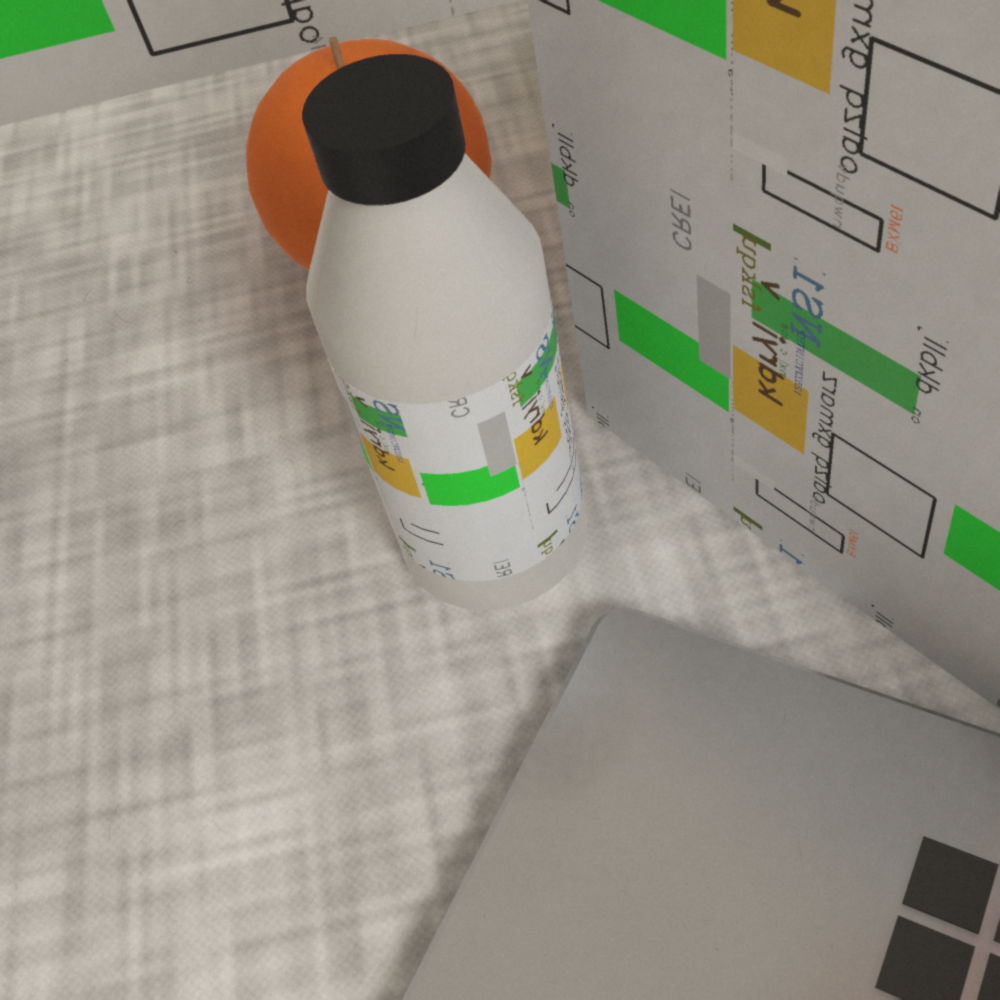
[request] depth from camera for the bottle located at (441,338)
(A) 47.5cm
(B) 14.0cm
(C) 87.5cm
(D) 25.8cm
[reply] D
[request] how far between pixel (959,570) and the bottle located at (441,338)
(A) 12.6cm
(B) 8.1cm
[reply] A
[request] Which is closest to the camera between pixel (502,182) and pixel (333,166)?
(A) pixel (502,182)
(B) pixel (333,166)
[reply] B
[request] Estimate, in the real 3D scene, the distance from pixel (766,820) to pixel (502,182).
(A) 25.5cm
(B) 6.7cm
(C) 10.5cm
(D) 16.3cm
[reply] A
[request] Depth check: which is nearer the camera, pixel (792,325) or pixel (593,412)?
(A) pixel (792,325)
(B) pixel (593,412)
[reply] A
